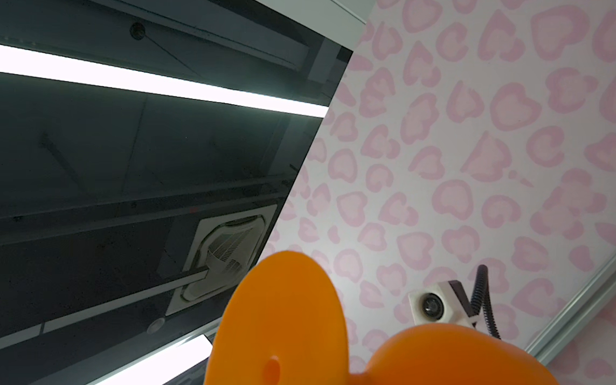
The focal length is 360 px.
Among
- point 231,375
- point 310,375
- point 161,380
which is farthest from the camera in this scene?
point 161,380

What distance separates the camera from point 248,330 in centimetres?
12.6

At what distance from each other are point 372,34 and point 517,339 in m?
0.586

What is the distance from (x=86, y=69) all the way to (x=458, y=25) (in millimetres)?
1385

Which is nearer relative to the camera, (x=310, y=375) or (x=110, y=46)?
(x=310, y=375)

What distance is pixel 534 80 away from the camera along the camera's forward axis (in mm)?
586

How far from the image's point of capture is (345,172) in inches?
30.59

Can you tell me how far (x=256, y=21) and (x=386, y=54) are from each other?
216.4cm

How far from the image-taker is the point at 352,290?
789 millimetres

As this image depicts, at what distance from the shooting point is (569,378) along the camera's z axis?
0.593 metres

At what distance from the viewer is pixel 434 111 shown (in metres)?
0.672

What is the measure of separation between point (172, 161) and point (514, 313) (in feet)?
9.787

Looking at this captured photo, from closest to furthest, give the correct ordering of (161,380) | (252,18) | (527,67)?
(527,67), (161,380), (252,18)

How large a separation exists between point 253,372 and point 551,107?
633mm

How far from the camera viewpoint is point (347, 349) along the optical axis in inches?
3.68

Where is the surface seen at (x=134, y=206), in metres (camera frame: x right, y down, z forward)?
(-1.121, 0.089, 2.295)

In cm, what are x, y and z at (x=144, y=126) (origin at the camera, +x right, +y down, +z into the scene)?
(-126.1, -46.5, 275.0)

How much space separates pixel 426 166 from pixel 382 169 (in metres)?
0.087

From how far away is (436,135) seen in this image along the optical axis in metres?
0.673

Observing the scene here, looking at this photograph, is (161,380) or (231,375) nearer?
(231,375)

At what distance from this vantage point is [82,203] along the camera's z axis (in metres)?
2.028

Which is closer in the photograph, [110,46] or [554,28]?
[554,28]

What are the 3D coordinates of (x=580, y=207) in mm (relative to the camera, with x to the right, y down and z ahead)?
(419, 23, 568)
